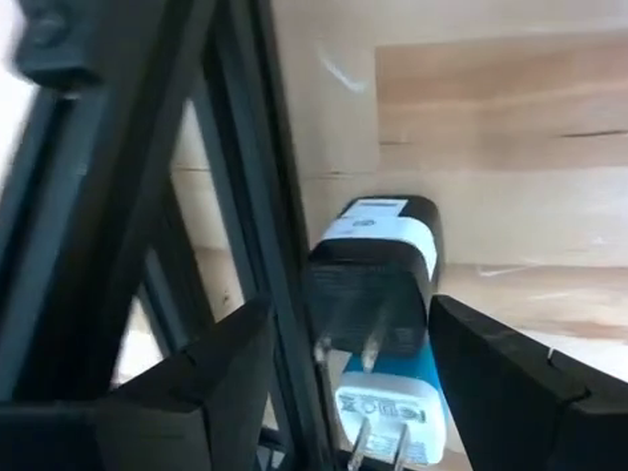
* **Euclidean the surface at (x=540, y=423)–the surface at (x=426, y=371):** 5.7 centimetres.
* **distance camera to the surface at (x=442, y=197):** 13.2 centimetres.
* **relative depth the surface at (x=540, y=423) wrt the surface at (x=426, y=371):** -5.6 centimetres.
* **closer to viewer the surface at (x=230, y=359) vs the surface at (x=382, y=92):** The surface at (x=230, y=359).
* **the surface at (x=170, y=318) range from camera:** 19.0 centimetres.
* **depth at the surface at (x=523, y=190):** 12.2 centimetres.
